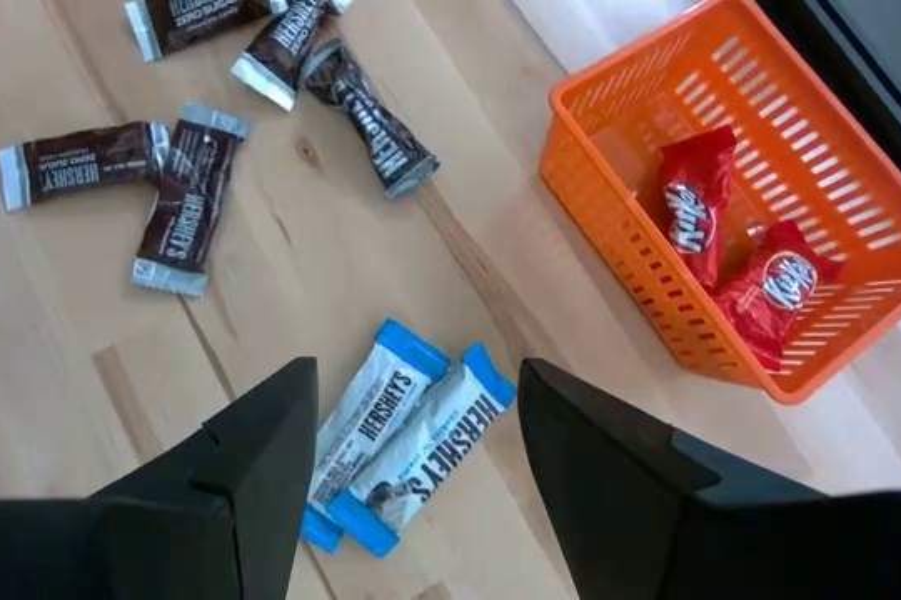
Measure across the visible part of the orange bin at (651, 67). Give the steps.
Actual size ≈ 15.2 cm
Opposite edges: (609, 56), (862, 351)
Size in the image = √((862 − 609)² + (351 − 56)²) = 389 px
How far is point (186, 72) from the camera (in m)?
0.27
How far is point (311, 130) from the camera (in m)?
0.27
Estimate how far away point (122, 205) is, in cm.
24.9
